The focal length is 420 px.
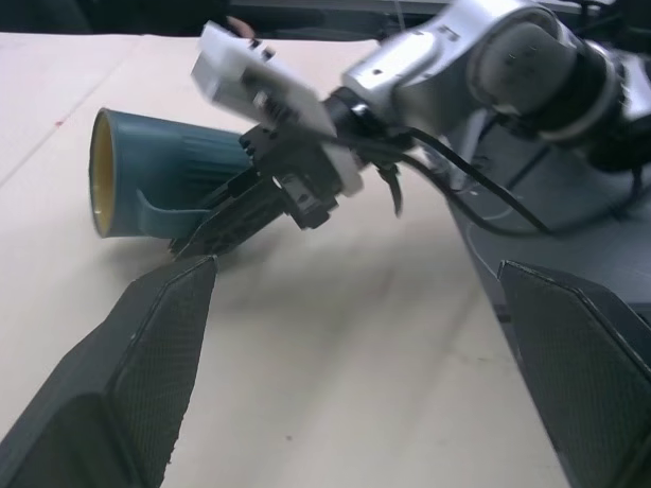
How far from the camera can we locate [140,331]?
2.55 inches

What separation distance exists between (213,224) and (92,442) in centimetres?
20.6

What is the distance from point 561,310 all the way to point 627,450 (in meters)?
0.024

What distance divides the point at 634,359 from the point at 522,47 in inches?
8.89

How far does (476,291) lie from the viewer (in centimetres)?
30.9

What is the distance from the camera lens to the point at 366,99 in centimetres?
24.3

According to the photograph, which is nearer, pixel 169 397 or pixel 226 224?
pixel 169 397

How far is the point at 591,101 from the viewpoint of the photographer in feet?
0.855

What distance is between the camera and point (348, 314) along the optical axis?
0.287 metres

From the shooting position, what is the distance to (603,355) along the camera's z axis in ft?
0.213

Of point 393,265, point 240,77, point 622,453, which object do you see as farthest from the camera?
point 393,265

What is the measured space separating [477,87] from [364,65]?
6.9 cm

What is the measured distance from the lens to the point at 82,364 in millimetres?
61

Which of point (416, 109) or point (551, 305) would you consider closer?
point (551, 305)

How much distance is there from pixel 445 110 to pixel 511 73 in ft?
0.139

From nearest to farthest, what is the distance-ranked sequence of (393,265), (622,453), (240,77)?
(622,453) < (240,77) < (393,265)

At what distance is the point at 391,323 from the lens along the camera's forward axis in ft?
0.931

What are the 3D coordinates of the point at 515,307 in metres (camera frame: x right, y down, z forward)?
(0.044, 0.015, 0.095)

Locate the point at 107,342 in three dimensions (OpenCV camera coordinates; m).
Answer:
(-0.033, 0.015, 0.064)

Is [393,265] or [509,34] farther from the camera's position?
[393,265]

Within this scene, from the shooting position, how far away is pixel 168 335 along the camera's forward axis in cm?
7.3

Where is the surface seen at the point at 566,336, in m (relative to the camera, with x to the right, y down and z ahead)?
(0.044, 0.017, 0.074)

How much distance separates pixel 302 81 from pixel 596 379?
0.189 metres
